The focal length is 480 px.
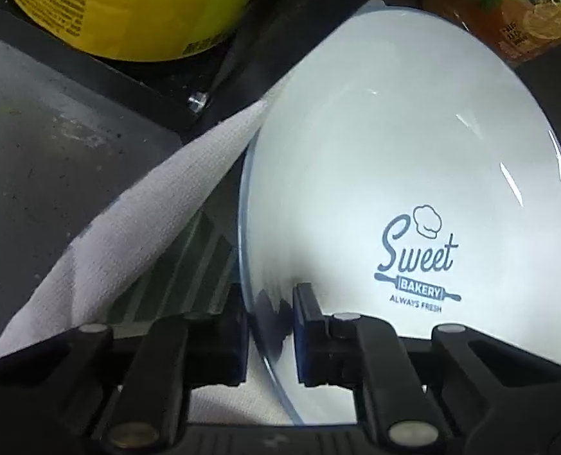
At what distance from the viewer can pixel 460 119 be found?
0.21m

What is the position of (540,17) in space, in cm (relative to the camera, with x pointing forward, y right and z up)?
(19.4, 13.0, 10.0)

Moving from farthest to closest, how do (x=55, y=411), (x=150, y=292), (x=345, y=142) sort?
(x=345, y=142) → (x=150, y=292) → (x=55, y=411)

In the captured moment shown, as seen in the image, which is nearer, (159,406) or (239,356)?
(159,406)

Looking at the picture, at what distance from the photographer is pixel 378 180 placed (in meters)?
0.20

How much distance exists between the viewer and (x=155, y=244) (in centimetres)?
13.2

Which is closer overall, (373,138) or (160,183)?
(160,183)

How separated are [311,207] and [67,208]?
88mm

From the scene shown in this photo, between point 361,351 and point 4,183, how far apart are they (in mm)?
122

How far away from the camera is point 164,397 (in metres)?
0.07

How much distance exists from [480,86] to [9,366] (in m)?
0.22

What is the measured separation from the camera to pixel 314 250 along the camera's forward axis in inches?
6.98

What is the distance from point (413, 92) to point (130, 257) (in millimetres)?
139

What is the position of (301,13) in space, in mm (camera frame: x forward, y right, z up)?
(94, 5, 45)

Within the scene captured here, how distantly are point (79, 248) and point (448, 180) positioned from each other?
16.5 cm

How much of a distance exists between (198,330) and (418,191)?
135 millimetres

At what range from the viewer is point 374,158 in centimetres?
19.5

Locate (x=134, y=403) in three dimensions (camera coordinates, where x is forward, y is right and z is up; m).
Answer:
(0.069, -0.023, -0.028)

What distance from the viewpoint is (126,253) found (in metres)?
0.13

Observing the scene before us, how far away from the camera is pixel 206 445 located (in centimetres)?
6.0

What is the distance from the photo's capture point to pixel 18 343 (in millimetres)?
115

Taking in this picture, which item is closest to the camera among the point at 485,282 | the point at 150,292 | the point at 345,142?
the point at 150,292
